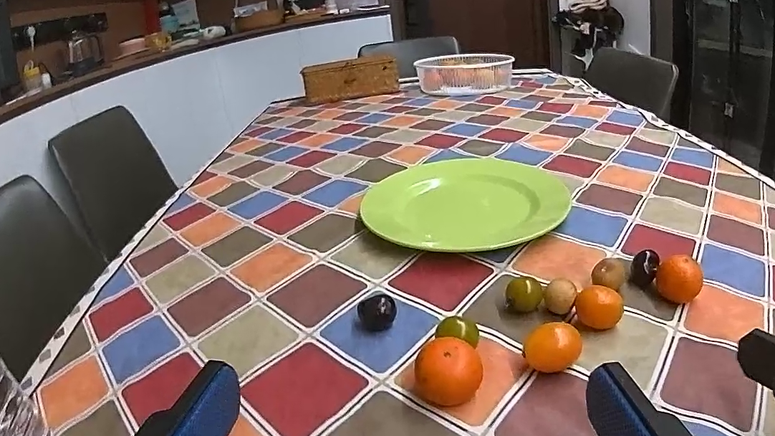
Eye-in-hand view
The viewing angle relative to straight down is 64 deg.
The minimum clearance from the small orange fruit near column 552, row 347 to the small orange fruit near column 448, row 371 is 31 millimetres.
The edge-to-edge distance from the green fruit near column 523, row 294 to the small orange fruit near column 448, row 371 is 67 millimetres.
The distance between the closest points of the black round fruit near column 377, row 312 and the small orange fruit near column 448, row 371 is 60 millimetres.
